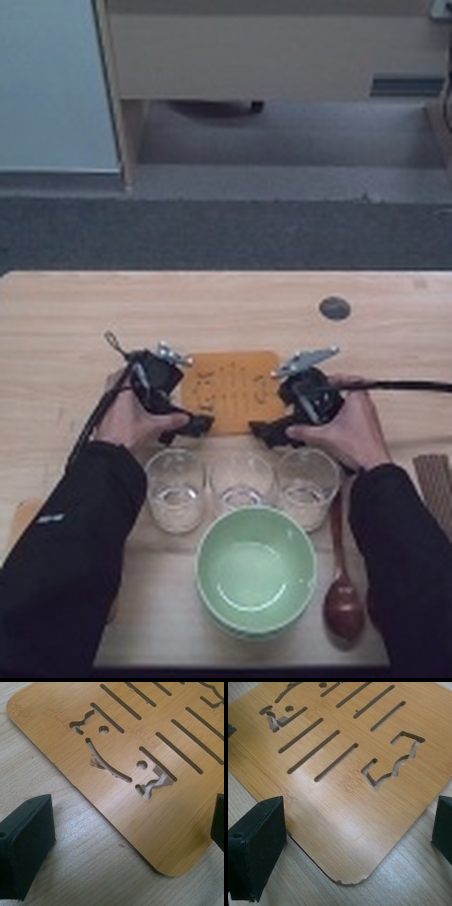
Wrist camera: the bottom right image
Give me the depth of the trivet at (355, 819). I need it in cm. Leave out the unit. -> 10.7
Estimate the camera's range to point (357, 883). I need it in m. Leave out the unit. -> 0.095
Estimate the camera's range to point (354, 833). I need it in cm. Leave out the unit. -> 10.4
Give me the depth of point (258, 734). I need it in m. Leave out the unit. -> 0.131
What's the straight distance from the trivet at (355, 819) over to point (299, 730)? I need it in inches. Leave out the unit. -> 2.7
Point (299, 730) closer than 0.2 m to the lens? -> yes
